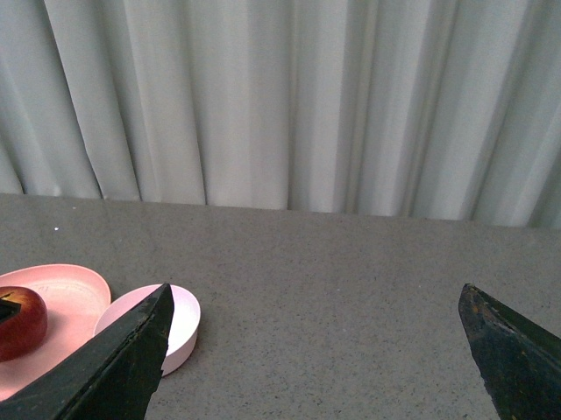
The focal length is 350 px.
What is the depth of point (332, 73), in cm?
57.9
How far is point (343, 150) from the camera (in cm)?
65.6
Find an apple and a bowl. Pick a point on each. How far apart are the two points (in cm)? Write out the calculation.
Apple: pixel (31, 332), depth: about 39.5 cm
Bowl: pixel (184, 343), depth: about 37.6 cm
Difference across the image: about 18.0 cm
Depth difference = 39.5 - 37.6 = 1.9 cm
Total distance = sqrt(difference across the image^2 + depth difference^2) = sqrt(18.0^2 + 1.9^2) = 18.1 cm
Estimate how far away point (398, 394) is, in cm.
37.2
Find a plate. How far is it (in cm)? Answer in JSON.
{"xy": [74, 292], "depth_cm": 49.6}
